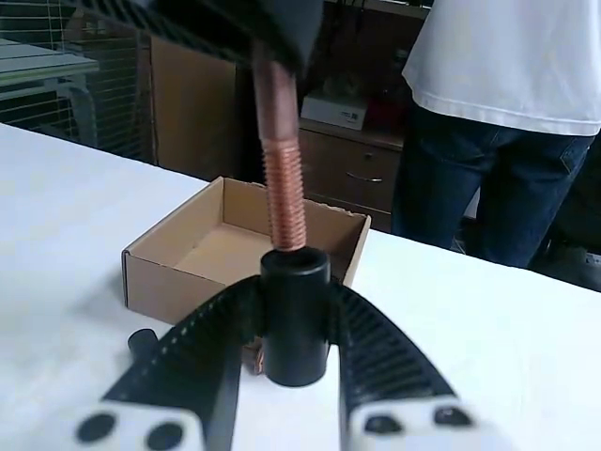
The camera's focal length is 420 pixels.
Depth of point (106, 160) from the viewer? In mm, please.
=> 536
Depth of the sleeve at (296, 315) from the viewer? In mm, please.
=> 118
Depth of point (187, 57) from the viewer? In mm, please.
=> 1128
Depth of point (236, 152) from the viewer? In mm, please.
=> 1516
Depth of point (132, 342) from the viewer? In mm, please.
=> 266
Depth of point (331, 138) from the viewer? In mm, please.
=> 1167
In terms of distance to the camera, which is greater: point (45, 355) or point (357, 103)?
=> point (357, 103)
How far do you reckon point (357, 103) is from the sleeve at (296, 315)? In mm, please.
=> 1148
